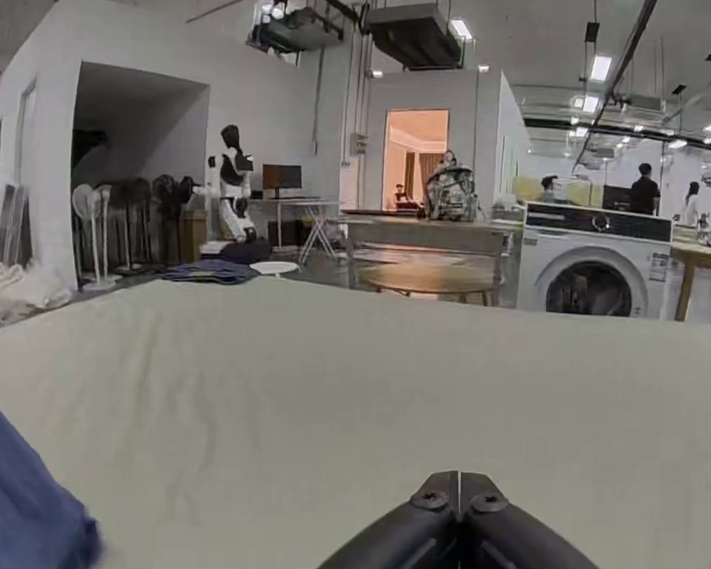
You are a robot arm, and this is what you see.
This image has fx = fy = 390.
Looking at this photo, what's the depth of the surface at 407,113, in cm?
Close to 658.0 centimetres.

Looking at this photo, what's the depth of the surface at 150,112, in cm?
Close to 525.8 centimetres.

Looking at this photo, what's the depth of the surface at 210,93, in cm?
Close to 476.5 centimetres.

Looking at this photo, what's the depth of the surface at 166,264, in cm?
Close to 474.9 centimetres.

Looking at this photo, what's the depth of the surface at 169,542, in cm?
Close to 28.0 centimetres.

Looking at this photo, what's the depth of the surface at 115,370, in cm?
Close to 58.3 centimetres.

